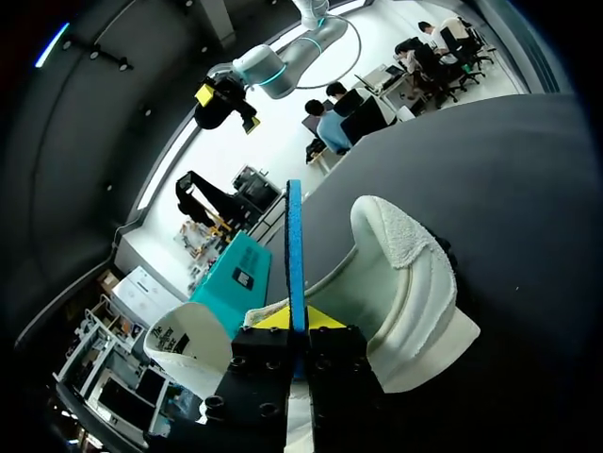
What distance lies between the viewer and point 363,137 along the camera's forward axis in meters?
0.86

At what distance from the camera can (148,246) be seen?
2848 millimetres

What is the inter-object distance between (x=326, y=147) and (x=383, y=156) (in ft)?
6.91

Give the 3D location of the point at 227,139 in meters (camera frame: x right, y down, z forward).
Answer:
(-1.139, -1.447, 2.751)

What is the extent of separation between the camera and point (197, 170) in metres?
2.85

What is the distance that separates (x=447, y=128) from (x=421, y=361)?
40.9 centimetres

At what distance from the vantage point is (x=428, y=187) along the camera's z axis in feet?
0.79

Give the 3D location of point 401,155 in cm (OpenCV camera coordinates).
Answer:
(22.8, -17.0, 38.1)

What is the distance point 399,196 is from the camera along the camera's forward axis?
29.1 cm

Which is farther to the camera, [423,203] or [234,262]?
[234,262]

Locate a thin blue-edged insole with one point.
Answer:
[294,245]

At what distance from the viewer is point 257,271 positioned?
527 millimetres

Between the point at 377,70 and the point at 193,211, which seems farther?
the point at 377,70

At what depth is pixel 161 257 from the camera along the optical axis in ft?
9.69

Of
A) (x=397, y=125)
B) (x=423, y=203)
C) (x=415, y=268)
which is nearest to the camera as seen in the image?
(x=415, y=268)

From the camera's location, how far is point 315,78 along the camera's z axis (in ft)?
8.39

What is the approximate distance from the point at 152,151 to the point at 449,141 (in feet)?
11.72

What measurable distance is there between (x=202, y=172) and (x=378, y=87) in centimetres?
318.0
